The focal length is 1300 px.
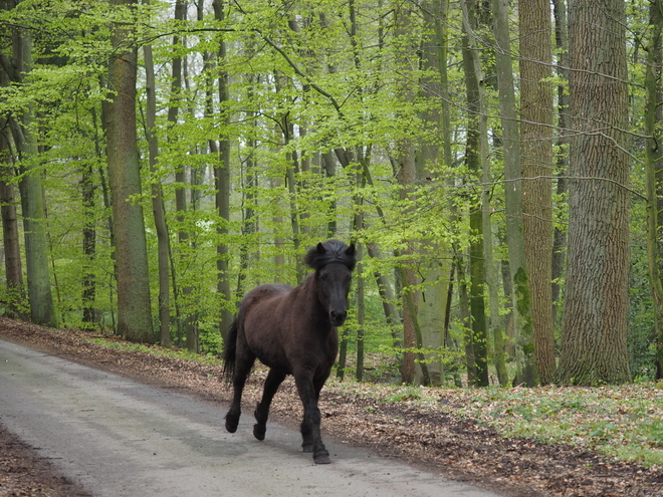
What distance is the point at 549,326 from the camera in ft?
90.5

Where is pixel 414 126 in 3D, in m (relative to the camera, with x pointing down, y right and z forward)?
(-2.84, 1.92, 30.11)

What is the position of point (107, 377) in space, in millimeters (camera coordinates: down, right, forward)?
(2427, -4218, 24531)

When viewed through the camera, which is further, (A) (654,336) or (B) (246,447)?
(A) (654,336)

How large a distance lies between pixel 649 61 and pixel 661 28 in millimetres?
530

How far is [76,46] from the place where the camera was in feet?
108

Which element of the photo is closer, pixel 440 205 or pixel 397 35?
pixel 440 205

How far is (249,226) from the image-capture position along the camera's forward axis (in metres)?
55.8

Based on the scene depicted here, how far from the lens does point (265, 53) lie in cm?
3506

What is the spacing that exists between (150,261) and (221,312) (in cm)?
602

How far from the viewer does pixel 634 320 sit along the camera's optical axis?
3619 cm

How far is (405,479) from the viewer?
36.6 ft

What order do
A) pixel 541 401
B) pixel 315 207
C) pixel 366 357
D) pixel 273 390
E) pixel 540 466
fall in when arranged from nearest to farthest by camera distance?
pixel 540 466, pixel 273 390, pixel 541 401, pixel 315 207, pixel 366 357

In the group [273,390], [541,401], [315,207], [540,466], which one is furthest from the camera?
[315,207]

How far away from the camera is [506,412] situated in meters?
17.3

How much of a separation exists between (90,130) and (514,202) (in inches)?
1005

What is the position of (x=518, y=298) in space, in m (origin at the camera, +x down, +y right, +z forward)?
(0.97, 3.61, 25.02)

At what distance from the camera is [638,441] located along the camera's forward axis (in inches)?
532

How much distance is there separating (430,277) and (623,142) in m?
9.05

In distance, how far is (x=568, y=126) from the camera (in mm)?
28609

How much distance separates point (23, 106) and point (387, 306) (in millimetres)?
14009

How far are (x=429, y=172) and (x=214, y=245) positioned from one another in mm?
10826

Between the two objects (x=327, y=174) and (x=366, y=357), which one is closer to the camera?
(x=327, y=174)
